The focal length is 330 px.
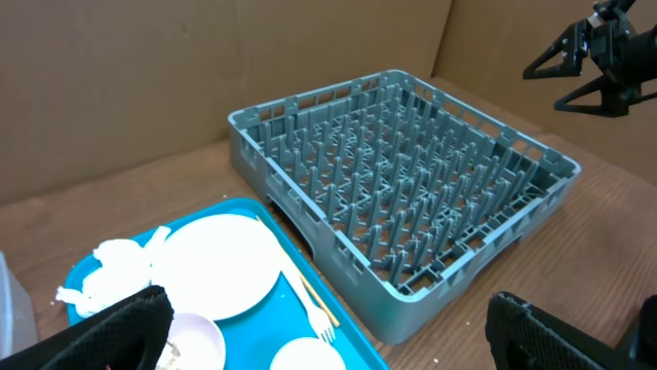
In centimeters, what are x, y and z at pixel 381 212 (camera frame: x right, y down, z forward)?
(9.4, 4.8, 60.8)

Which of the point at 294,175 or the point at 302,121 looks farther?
the point at 302,121

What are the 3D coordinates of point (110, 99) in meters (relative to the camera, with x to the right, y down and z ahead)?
(-0.377, -0.149, 0.568)

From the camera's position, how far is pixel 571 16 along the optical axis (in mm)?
765

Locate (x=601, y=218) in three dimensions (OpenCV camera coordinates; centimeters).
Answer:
(54.5, 6.5, 66.3)

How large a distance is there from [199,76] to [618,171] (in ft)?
3.180

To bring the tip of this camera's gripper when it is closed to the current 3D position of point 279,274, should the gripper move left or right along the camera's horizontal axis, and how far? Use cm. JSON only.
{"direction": "left", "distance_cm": 7.5}

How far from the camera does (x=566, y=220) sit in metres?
0.650

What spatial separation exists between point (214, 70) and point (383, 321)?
54.2 cm

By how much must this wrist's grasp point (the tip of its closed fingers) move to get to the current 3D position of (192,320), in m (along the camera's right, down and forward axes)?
(-0.166, 0.129, 0.308)

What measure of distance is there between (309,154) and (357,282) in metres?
0.340

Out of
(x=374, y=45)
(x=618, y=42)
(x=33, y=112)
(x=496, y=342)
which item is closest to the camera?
(x=496, y=342)

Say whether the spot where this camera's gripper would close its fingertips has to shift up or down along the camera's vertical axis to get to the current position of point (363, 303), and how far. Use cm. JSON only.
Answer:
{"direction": "down", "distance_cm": 12.5}

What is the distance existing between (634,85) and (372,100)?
54.4 centimetres

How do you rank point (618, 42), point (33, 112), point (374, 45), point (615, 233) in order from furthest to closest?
point (374, 45)
point (615, 233)
point (33, 112)
point (618, 42)

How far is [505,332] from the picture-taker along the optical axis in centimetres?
8.6

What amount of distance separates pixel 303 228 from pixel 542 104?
763 millimetres

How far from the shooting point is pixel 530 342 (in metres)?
0.076

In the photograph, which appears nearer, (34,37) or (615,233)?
(34,37)

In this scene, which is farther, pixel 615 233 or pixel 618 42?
pixel 615 233

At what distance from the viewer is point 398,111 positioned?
34.31 inches

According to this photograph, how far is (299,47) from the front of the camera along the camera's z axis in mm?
733

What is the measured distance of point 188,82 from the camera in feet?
2.075

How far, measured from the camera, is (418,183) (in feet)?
2.017

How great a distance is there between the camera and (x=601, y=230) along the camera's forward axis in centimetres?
63.6

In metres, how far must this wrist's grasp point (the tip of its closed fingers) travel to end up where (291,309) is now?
0.400

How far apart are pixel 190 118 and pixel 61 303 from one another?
1.257ft
